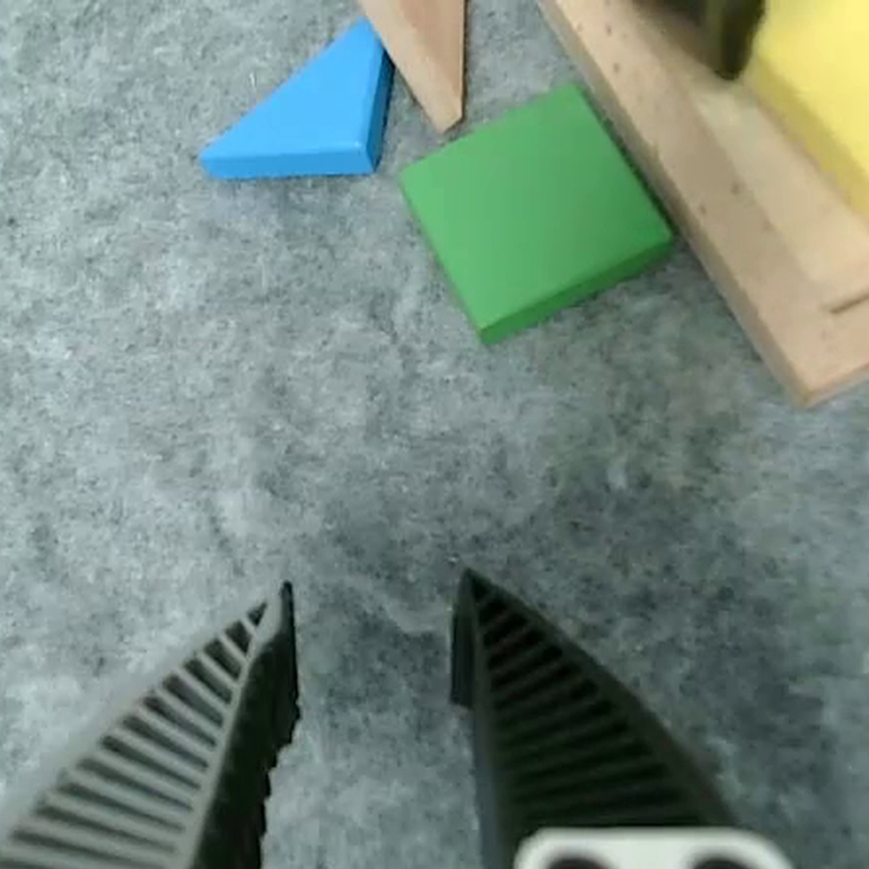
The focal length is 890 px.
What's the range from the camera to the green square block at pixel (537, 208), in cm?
About 14.4 cm from the camera.
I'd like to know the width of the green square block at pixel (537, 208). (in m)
It measures about 0.034 m.
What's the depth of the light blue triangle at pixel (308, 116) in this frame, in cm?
It's 16.3 cm away.
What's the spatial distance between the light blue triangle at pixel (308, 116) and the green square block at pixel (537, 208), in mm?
About 48 mm apart.
